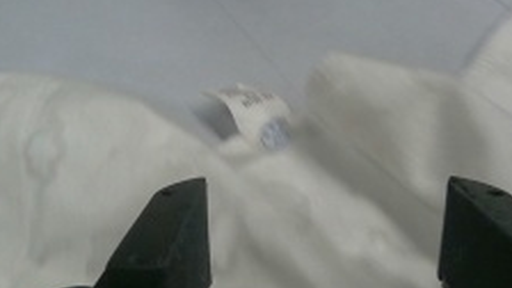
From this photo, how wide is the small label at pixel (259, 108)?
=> roughly 18 millimetres
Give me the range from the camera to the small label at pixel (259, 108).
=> roughly 172 millimetres
